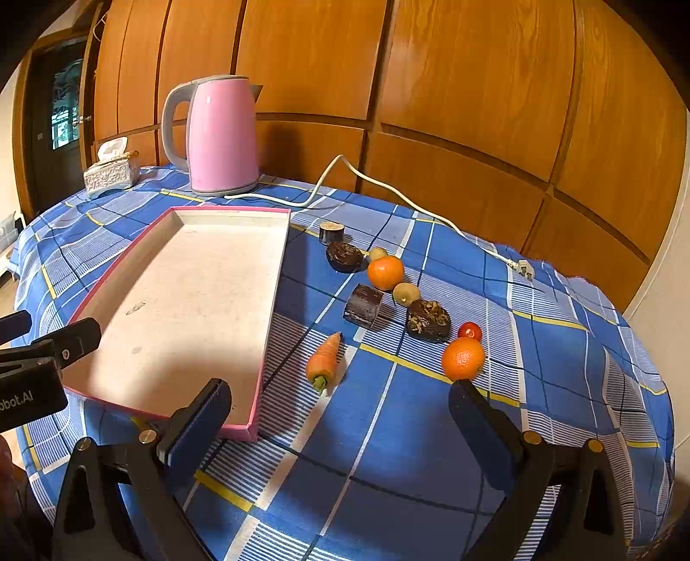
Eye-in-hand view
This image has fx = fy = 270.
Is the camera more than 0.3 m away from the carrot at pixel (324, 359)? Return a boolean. False
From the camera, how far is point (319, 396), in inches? About 7.2 in
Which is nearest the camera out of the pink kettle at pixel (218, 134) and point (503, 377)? Point (503, 377)
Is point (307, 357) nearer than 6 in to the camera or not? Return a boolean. False
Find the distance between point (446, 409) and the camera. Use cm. About 18.7 cm
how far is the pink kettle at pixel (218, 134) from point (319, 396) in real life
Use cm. About 46.1 cm
